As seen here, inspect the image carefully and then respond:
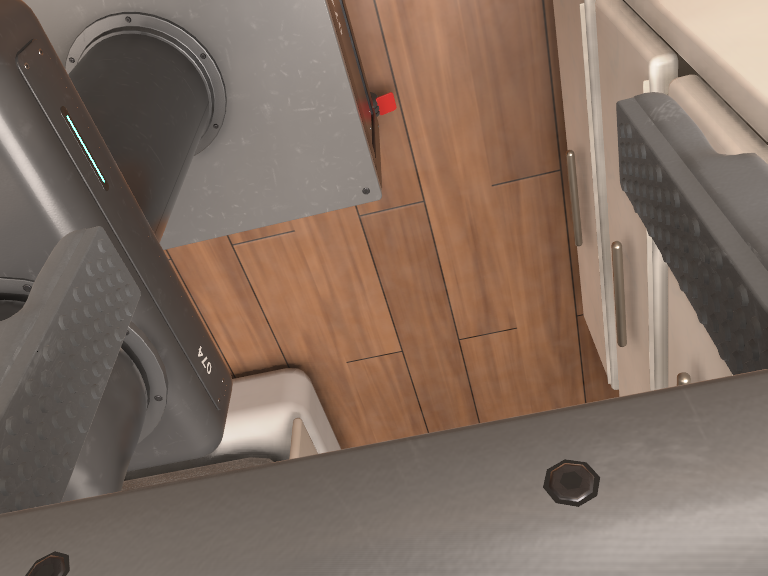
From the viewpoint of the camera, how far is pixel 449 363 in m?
1.620

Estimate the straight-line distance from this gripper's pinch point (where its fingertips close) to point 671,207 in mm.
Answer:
64

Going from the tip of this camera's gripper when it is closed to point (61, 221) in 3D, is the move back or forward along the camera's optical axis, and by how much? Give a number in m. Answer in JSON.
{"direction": "forward", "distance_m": 0.252}

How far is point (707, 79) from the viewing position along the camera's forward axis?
1.893ft

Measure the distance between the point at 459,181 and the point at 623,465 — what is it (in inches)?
50.81

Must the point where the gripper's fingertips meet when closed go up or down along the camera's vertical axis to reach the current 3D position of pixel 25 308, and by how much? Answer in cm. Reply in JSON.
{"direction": "down", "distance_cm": 2.2}

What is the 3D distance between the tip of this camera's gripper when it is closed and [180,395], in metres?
0.385

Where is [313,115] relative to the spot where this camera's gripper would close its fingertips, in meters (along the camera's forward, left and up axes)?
(0.767, 0.086, 0.206)

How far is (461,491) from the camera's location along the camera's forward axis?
6.4 centimetres

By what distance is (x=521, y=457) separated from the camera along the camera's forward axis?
0.065 m

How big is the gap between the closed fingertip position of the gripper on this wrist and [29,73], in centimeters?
31.2

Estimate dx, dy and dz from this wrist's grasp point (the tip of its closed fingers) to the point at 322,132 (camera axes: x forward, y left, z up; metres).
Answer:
(0.782, 0.076, 0.187)

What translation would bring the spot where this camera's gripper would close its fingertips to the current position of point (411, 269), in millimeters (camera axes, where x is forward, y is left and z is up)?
(1298, -62, 20)

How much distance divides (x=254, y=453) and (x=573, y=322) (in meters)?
0.749

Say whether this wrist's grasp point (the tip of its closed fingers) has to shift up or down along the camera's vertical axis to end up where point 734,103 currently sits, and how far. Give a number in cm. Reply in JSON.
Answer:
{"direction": "up", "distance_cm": 12.1}

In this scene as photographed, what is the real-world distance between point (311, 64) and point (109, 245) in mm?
772

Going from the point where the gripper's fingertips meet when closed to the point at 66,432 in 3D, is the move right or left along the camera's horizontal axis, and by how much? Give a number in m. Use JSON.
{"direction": "left", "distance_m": 0.051}

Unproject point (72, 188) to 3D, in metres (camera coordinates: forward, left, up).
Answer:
(0.406, 0.179, 0.057)

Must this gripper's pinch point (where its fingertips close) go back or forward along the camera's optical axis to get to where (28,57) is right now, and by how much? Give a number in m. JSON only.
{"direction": "forward", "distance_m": 0.232}

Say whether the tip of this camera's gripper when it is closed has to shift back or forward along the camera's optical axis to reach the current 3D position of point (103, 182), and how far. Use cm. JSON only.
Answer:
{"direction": "forward", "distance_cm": 28.4}
